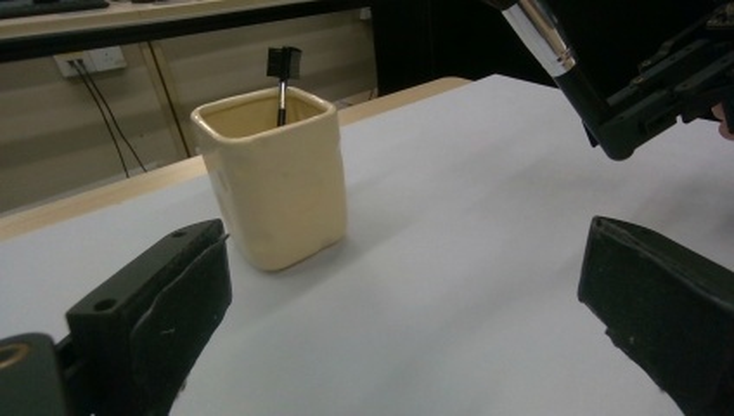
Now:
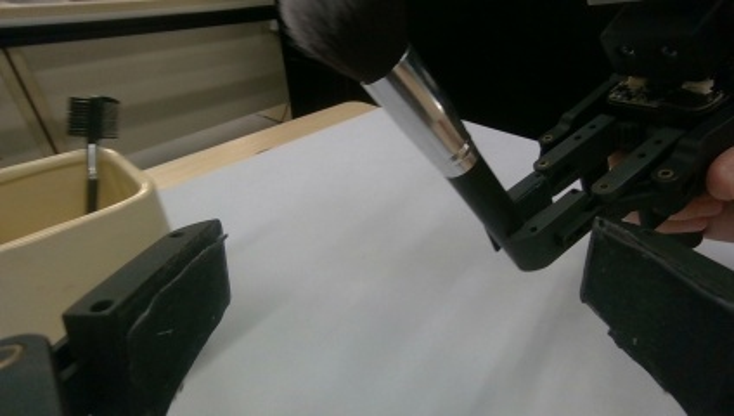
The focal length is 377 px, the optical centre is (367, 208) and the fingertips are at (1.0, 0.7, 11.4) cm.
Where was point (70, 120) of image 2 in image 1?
[268, 65]
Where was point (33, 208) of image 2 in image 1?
[242, 130]
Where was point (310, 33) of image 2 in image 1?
out of view
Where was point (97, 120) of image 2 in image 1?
[287, 64]
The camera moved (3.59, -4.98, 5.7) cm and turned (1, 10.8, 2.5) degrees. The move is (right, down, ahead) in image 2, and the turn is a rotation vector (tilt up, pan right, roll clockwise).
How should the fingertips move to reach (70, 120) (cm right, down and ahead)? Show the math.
Same point in image 1: (268, 65)
Lens distortion: small
Corrected for the turn = (268, 65) rotated by (-1, -10.8, -2.5) degrees = (181, 69)
Shift in x = 181 − 70 = 111 px
Pixels from centre = 181 − 367 = -186 px
Depth = (focal length × move right − pixels from centre × move ahead) / shift = (377 × 3.59 − (-186) × 5.7) / 111 = (1353.43 − (-1060.2)) / 111 = 2413.63 / 111 = 21.7 cm
Right of the camera ≈ -17.4 cm
Down from the camera ≈ -5.1 cm
Offset = (right, down, depth) − fingertips = (-17.4, -5.1, 21.7) − (1.0, 0.7, 11.4) = (-18.4, -5.8, 10.3) cm
Is that point where the fingertips would close? no
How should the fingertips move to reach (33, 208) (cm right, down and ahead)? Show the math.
Same point in image 1: (242, 130)
Lens distortion: small
Corrected for the turn = (242, 130) rotated by (-1, -10.8, -2.5) degrees = (154, 138)
Shift in x = 154 − 33 = 121 px
Pixels from centre = 154 − 367 = -213 px
Depth = (focal length × move right − pixels from centre × move ahead) / shift = (377 × 3.59 − (-213) × 5.7) / 121 = (1353.43 − (-1214.1)) / 121 = 2567.53 / 121 = 21.2 cm
Right of the camera ≈ -19.0 cm
Down from the camera ≈ 0.0 cm
Offset = (right, down, depth) − fingertips = (-19.0, 0.0, 21.2) − (1.0, 0.7, 11.4) = (-20.0, -0.7, 9.8) cm
Is that point where the fingertips would close? no
